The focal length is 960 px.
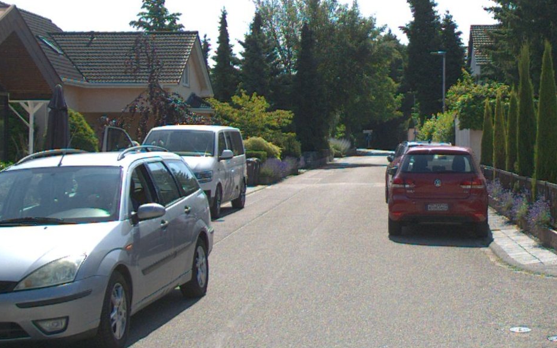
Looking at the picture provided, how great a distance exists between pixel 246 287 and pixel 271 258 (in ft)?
8.62

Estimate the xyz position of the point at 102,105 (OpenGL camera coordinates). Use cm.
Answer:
(-783, 293, -4420)

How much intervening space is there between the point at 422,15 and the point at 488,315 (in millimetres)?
59964

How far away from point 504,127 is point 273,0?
4805cm

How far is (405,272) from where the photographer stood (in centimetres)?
1174

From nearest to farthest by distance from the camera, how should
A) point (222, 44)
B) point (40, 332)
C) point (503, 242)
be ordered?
point (40, 332), point (503, 242), point (222, 44)

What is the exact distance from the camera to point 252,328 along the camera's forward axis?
27.4 ft

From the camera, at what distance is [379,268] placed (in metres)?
12.0

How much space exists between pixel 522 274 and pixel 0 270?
6426 mm

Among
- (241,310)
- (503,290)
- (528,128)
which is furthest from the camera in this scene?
(528,128)

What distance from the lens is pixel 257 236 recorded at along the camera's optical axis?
54.6ft

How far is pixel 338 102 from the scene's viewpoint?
220ft

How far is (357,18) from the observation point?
6634 centimetres

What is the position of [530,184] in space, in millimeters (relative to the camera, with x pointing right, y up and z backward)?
(4420, -173, -16572)

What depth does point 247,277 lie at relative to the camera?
1153 cm

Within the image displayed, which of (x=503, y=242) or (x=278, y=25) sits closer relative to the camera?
(x=503, y=242)

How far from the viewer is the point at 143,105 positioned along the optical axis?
4398 cm

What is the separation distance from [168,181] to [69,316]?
2316mm

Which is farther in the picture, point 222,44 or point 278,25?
point 278,25

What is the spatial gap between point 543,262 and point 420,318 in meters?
4.49

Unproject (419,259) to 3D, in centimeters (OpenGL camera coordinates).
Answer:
(192, -111, -1302)

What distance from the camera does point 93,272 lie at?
25.1 feet

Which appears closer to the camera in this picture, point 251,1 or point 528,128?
point 528,128
